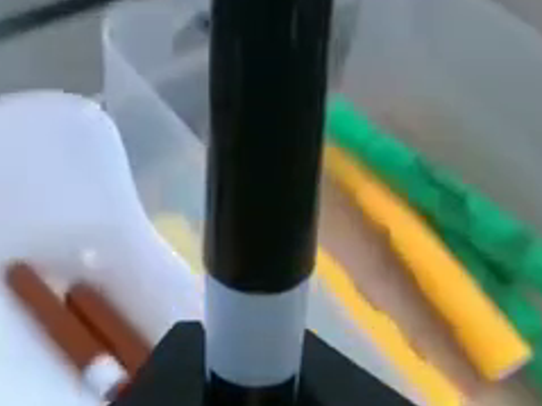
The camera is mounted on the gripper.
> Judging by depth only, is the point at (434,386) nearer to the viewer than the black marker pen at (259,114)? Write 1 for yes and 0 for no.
0
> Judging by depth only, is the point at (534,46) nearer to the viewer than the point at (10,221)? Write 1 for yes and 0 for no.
0
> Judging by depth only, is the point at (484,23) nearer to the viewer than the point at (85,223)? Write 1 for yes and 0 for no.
0
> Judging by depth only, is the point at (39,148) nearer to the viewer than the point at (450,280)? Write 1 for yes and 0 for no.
1
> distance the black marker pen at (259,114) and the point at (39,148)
16.9 cm
